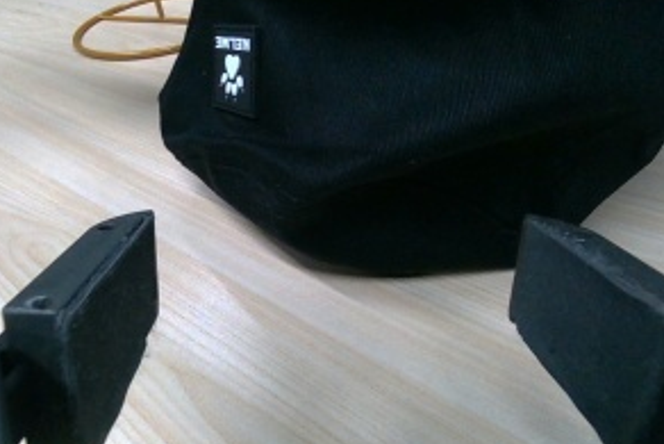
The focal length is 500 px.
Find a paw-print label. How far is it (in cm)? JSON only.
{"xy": [235, 39], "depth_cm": 17.2}
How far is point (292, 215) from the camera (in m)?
0.17
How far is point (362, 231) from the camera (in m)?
0.17
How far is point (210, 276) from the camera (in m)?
0.19
